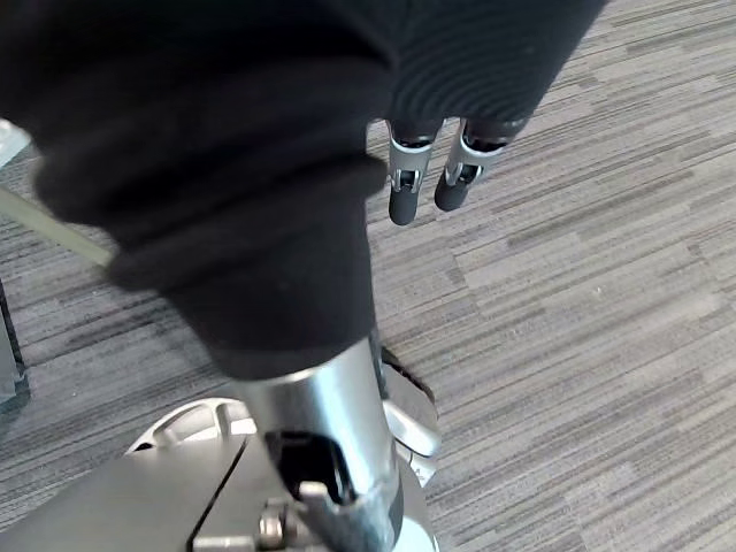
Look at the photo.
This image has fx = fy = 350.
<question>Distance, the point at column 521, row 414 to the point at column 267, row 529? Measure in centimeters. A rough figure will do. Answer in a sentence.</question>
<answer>They're about 57 cm apart.</answer>
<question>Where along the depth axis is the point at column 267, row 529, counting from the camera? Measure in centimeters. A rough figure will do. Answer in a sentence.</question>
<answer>It's roughly 16 cm from the lens.</answer>
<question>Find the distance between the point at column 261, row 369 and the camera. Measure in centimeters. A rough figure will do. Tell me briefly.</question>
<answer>12 cm or so.</answer>
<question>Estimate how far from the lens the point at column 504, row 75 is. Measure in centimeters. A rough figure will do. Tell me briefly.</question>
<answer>7 cm.</answer>
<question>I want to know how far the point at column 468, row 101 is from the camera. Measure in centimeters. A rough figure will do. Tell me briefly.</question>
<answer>Somewhere near 8 cm.</answer>
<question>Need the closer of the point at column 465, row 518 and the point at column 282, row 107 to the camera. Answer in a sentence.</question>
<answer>The point at column 282, row 107 sits closer.</answer>
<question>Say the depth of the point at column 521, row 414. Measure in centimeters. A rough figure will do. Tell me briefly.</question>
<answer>61 cm.</answer>
